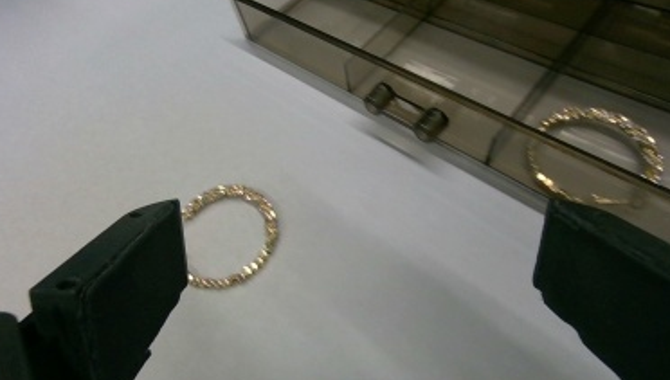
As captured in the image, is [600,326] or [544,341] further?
[544,341]

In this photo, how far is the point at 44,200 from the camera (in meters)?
0.18

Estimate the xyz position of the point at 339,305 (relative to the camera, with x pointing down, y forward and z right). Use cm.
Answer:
(4.0, 13.5, 0.1)

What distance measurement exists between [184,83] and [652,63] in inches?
8.42

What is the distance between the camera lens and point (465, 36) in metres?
0.20

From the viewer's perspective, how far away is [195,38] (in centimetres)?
22.9

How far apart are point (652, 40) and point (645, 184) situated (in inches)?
3.07

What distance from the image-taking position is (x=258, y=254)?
0.15m

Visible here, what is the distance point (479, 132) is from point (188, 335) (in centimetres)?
12.7

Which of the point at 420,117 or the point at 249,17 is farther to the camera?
the point at 249,17

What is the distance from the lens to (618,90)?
0.17 metres

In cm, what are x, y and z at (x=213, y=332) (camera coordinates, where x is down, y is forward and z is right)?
(5.0, 13.5, -4.2)

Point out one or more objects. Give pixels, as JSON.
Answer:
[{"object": "gold bracelet", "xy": [233, 235]}]

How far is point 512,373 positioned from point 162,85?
20.6 centimetres

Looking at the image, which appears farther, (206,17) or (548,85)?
(206,17)

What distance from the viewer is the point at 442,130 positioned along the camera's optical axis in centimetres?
15.1

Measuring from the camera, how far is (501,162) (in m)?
0.15

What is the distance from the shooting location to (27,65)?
0.24 metres
